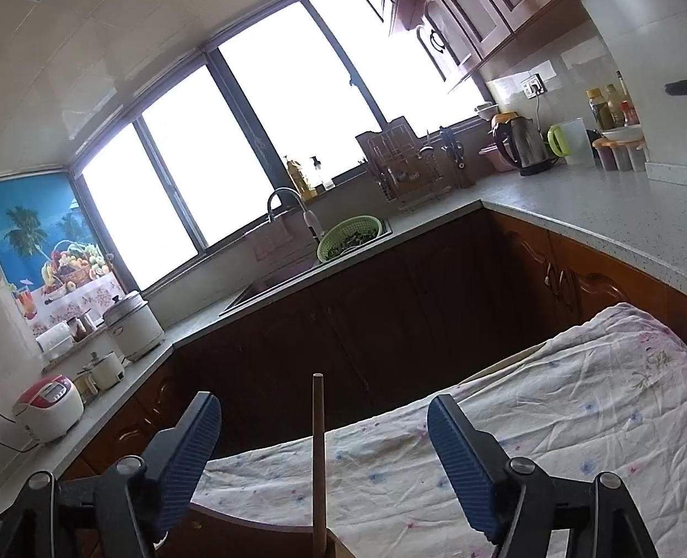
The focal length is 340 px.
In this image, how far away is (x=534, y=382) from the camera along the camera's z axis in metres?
0.339

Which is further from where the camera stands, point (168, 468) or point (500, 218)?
point (500, 218)

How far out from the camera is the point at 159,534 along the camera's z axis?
0.055 metres

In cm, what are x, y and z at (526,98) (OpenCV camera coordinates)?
(88.3, -87.5, 128.5)

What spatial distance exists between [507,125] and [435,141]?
0.404m

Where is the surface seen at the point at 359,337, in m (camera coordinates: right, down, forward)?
(0.064, 0.228, 1.312)

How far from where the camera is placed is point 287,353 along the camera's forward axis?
1.357 m

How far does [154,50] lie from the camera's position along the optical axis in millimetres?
1395

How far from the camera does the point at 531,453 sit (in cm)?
25.9

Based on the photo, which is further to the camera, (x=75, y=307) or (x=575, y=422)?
(x=75, y=307)

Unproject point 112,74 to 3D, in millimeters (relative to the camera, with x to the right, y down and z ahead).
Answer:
(-1274, -1212, 1338)

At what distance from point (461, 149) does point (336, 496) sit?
1.446 metres

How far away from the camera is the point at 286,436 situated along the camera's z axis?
4.952 ft

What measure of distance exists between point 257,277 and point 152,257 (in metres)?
0.895

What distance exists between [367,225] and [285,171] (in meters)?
0.701

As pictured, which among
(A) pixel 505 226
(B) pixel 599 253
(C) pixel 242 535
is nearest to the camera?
(C) pixel 242 535

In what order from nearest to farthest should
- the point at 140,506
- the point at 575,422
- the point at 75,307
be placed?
the point at 140,506
the point at 575,422
the point at 75,307

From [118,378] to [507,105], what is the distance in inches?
92.57

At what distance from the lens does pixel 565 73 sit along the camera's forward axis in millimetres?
889

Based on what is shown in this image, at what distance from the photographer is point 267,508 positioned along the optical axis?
0.341m

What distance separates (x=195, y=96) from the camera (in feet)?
5.870

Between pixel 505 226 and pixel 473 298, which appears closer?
pixel 505 226

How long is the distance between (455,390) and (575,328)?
0.613 ft
